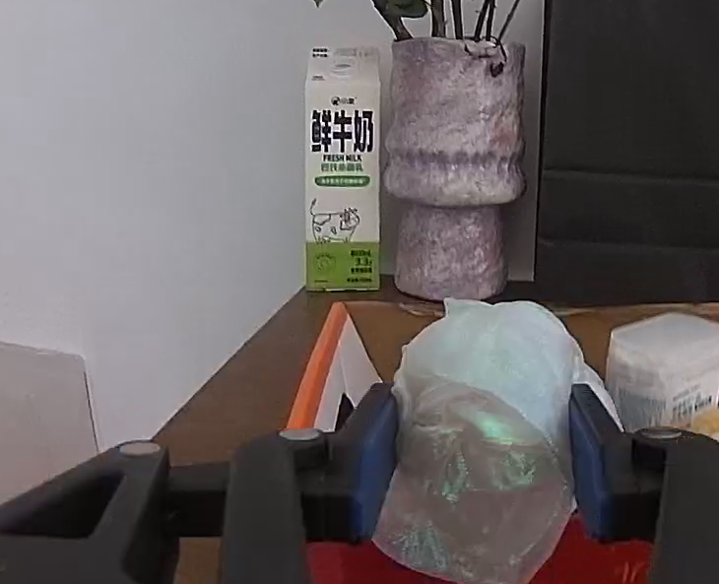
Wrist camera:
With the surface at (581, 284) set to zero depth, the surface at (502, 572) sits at -51.1 cm.
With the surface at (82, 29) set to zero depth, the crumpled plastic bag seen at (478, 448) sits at -69.8 cm.
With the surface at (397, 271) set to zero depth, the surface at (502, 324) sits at -57.6 cm.
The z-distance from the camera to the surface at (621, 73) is 60.3 cm.
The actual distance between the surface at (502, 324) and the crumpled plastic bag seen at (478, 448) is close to 2.9 cm.
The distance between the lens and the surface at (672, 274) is 63.0 cm.
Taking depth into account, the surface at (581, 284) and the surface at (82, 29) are 66.1 cm apart.
